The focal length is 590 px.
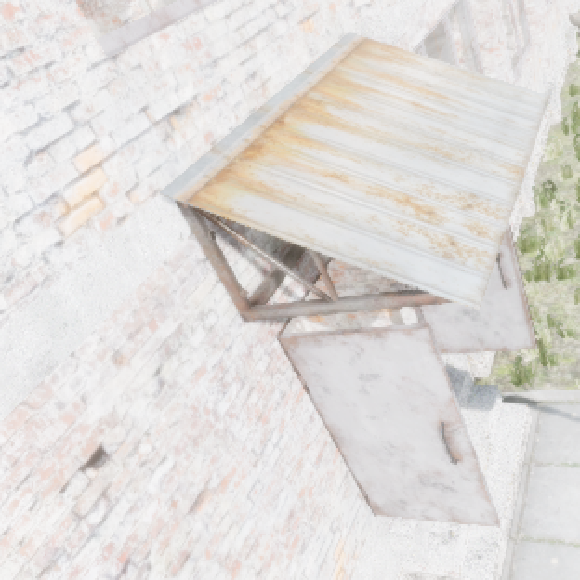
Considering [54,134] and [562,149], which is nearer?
[54,134]

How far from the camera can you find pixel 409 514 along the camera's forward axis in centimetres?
509

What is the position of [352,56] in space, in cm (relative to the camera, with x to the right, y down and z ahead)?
(58, -199, 542)

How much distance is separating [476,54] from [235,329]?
7939 millimetres

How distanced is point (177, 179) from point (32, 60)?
0.94m

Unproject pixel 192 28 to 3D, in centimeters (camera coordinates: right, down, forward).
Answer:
(-58, -160, 404)

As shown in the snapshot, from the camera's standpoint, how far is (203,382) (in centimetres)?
373

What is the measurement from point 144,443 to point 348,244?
5.21 feet

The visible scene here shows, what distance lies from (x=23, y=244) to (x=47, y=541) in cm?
137

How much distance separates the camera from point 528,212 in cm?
1111

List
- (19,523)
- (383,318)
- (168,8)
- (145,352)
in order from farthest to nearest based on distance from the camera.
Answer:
(383,318) > (168,8) > (145,352) > (19,523)

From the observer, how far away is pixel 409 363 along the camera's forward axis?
399cm

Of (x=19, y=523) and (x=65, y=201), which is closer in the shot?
(x=19, y=523)

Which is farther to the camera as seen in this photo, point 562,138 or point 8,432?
point 562,138

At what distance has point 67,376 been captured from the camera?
299 cm

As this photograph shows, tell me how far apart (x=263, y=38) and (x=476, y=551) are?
496 cm

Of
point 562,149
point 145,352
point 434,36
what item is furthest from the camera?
point 434,36

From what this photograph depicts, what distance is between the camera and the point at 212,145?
4065mm

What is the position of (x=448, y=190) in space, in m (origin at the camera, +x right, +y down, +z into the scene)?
(1.08, -0.64, 3.97)

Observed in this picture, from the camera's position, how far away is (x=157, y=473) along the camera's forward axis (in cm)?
335

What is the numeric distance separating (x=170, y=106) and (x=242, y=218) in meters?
0.84

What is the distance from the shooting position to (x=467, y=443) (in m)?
4.22

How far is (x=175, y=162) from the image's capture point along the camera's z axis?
12.4ft
